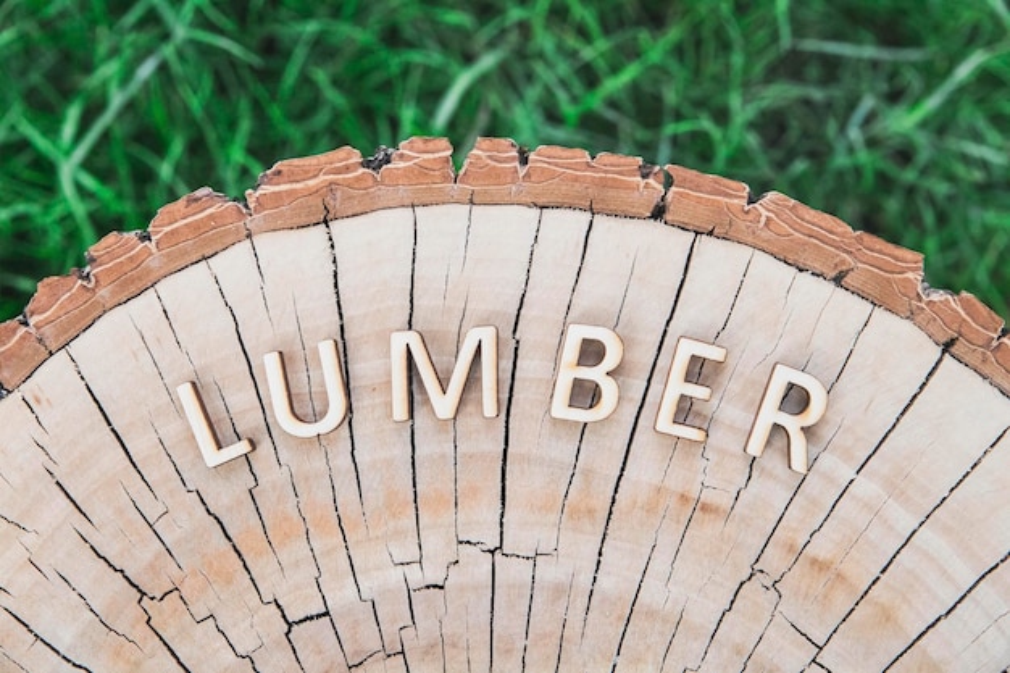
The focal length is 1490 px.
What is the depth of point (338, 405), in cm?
46.4
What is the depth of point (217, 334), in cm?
46.2
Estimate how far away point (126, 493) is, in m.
0.465
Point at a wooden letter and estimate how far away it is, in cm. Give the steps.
Pixel: (788, 418)
Edges: (789, 467), (797, 370)
Span in the image = √((797 − 789)² + (467 − 370)²) = 97 px
Physical span ≈ 3.0 cm
Distance from the camera = focal length × physical span / span in the image = 1490 × 3.0 / 97 = 46.1 cm
